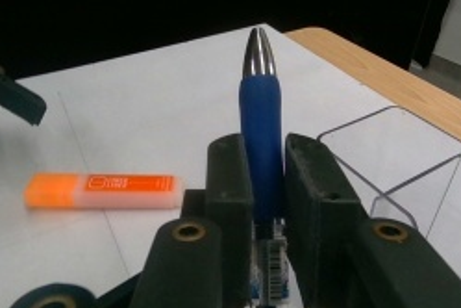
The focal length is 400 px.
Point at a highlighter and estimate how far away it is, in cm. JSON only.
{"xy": [102, 192], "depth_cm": 29.3}
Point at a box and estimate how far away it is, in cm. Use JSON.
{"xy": [411, 193], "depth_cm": 19.0}
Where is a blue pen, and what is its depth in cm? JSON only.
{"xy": [261, 99], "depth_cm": 9.2}
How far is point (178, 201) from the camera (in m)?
0.300
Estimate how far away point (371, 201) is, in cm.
17.4
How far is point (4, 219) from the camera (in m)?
0.295
